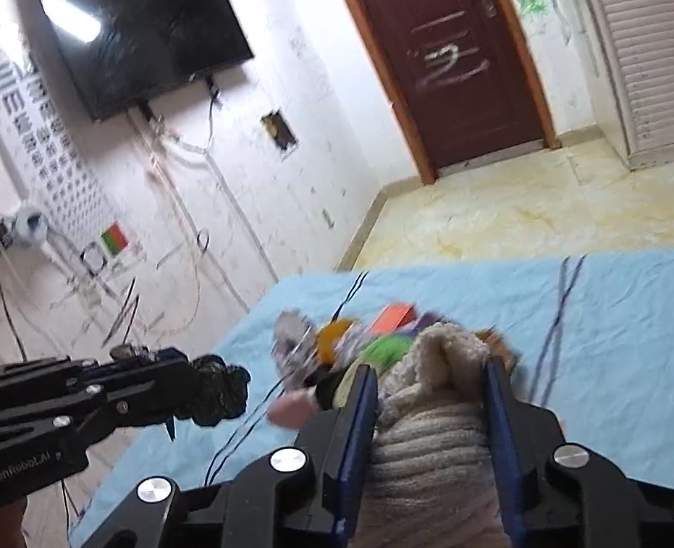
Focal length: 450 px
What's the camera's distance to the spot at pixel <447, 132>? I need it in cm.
It's 259 centimeters away.
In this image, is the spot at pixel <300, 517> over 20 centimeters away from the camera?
Nope
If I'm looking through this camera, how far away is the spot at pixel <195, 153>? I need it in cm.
Looks like 146 centimeters.
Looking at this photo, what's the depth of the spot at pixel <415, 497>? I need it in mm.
The camera is 93 millimeters from the spot at pixel <415, 497>.
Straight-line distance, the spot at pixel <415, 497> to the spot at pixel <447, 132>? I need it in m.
The distance is about 2.74 meters.
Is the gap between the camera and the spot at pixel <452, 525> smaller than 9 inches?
Yep
